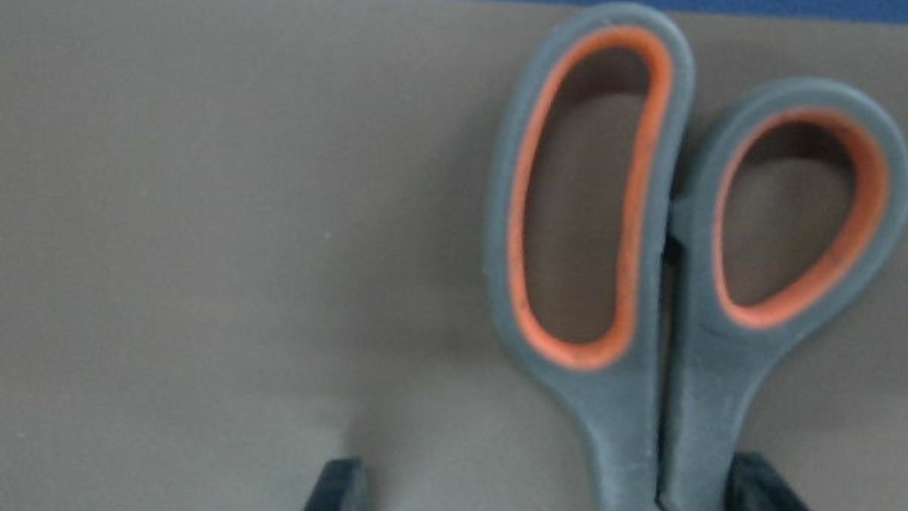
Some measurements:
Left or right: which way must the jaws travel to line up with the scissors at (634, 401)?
Right.
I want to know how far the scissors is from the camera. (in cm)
14.0 centimeters.
